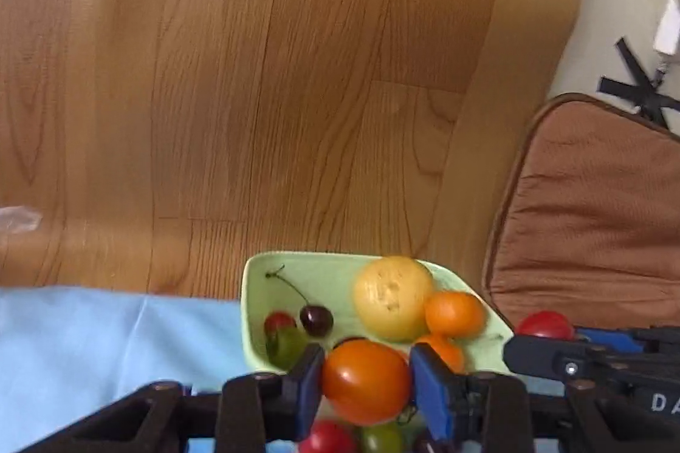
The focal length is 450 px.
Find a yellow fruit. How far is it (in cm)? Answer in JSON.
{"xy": [391, 291], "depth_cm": 33.3}
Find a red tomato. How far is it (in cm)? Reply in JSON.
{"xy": [330, 441], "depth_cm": 21.7}
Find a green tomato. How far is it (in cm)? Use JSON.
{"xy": [381, 444], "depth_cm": 22.9}
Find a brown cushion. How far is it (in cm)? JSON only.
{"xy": [597, 230], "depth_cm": 47.6}
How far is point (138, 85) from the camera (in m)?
0.314
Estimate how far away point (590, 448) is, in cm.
6.8
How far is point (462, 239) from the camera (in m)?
0.464
